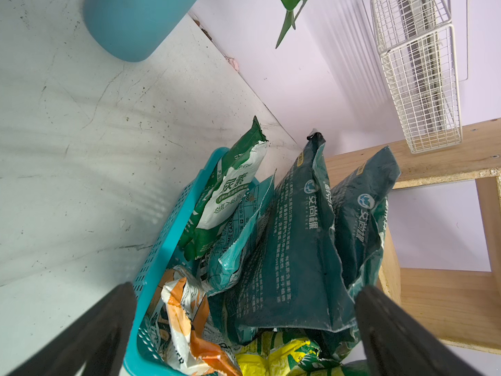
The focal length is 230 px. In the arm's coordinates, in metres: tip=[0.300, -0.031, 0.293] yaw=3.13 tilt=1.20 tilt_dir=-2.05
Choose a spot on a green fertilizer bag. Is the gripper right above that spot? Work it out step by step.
Green fertilizer bag: pixel (198, 239)
Where the gripper would land: (60, 302)
Offset right in the picture ≈ 0.114 m
Offset up in the picture ≈ 0.071 m
Picture right, in the arm's axes = (cos(yaw), sin(yaw)) = (cos(3.13), sin(3.13)) = (-1.000, 0.012)
Picture up, in the arm's axes = (-sin(yaw), cos(yaw)) = (-0.012, -1.000)
Move = offset right × picture right + offset up × picture up = 0.114 × (-1.000, 0.012) + 0.071 × (-0.012, -1.000) = (-0.115, -0.070) m
Target = tip + move = (0.300, -0.031) + (-0.115, -0.070) = (0.185, -0.101) m
Distance to move = √((-0.115)² + (-0.070)²) = 0.135 m
Lined up (within 0.02 m)? 0.135 ≥ 0.02, so no
